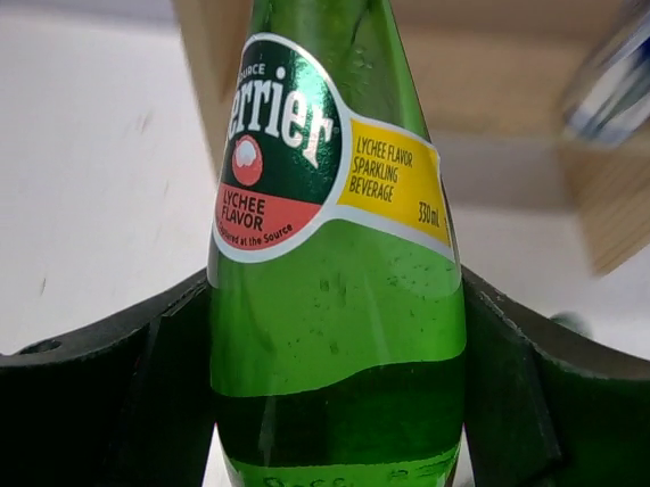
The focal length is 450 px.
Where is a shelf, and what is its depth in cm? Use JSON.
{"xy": [501, 77], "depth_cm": 30.1}
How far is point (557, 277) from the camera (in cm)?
47.2
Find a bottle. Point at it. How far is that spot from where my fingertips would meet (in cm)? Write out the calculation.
Where the fingertips would meet: at (344, 269), depth ≈ 14.9 cm
Bottle: at (336, 283), depth ≈ 9.2 cm
Ahead = object depth - fingertip depth = 9.2 - 14.9 = -5.7 cm
Right of the fingertips ≈ 0.1 cm
Down from the fingertips ≈ -0.4 cm
Straight-line distance = sqrt(ahead^2 + right^2 + down^2) = sqrt((-5.7)^2 + 0.1^2 + (-0.4)^2) = 5.7 cm
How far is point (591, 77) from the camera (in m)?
0.281
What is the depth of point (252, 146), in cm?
9.5
